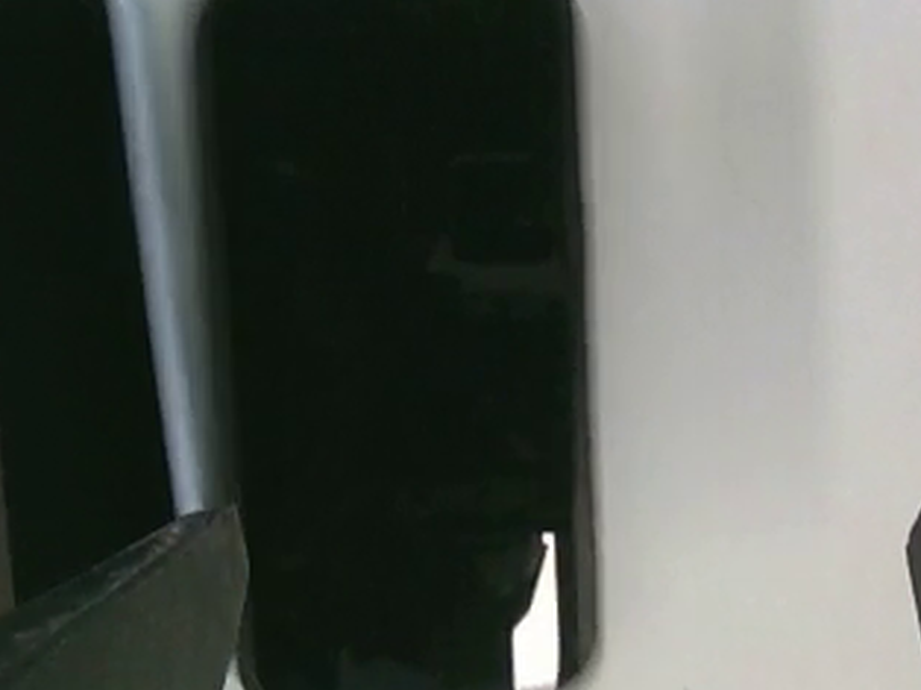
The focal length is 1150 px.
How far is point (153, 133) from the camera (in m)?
0.21
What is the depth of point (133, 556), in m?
0.13
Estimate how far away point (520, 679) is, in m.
0.25
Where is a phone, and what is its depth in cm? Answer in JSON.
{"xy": [385, 101], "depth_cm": 22.3}
